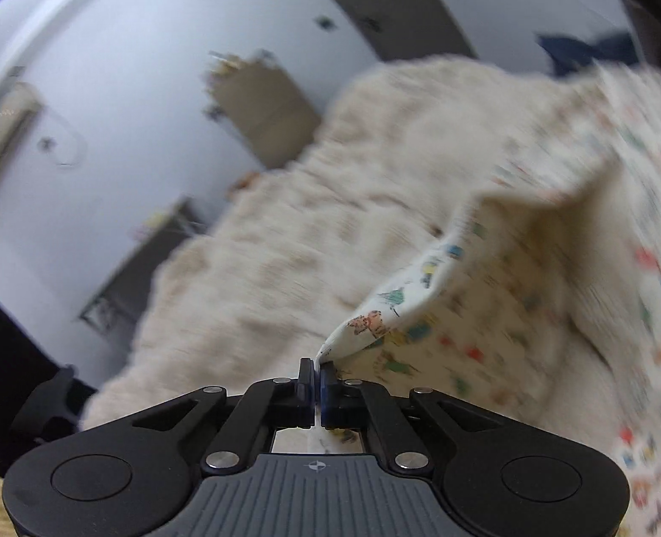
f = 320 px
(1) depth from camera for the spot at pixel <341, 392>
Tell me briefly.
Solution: 0.10 meters or so.
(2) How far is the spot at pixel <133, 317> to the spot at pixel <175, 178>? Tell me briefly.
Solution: ~1.03 meters
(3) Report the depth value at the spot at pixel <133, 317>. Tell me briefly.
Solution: The spot at pixel <133, 317> sits about 1.94 meters away.
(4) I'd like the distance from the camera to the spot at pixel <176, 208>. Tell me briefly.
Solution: Close to 1.69 meters.
